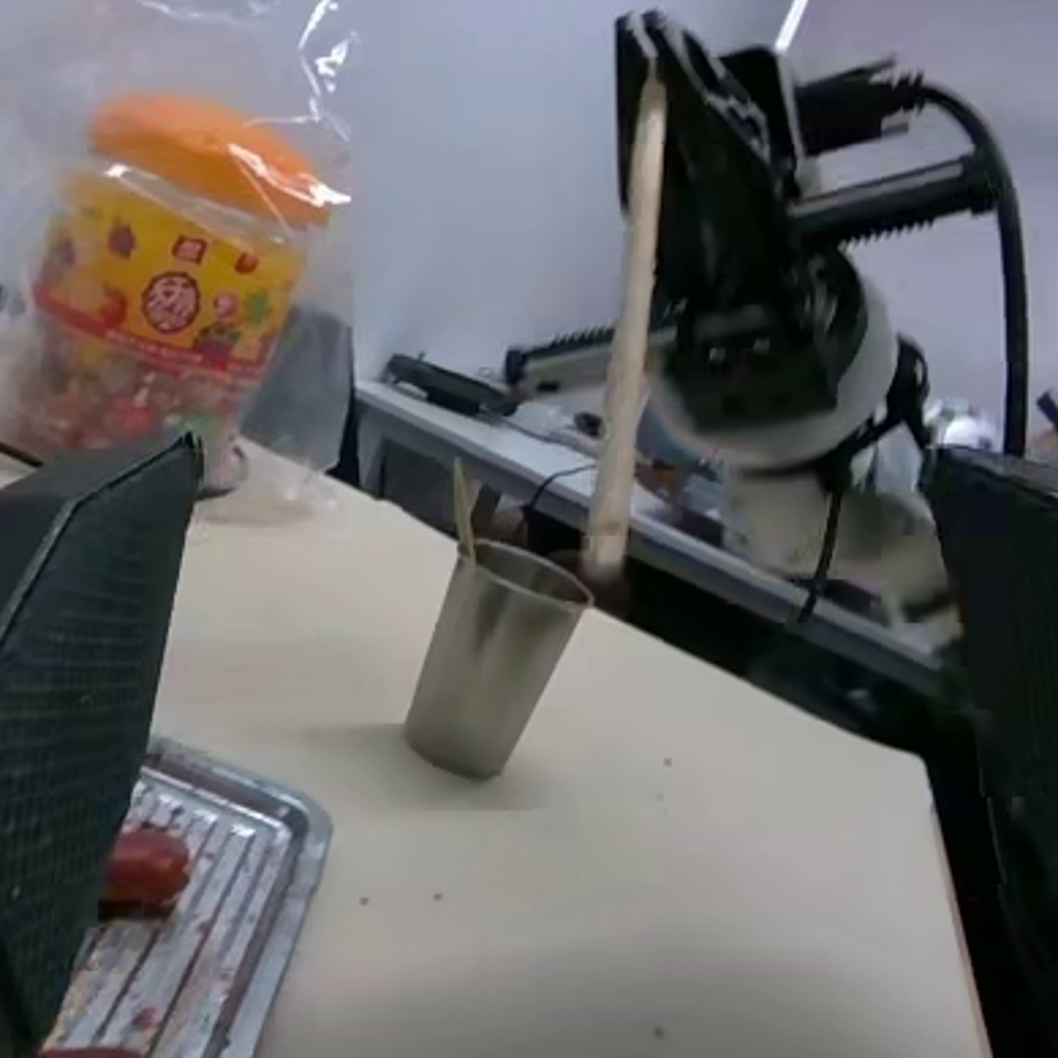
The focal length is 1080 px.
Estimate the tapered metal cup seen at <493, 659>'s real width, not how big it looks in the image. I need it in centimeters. Around 5.1 cm across.
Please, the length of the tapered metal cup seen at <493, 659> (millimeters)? 97 mm, roughly.
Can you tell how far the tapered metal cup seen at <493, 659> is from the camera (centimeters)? The depth is 43.2 cm.
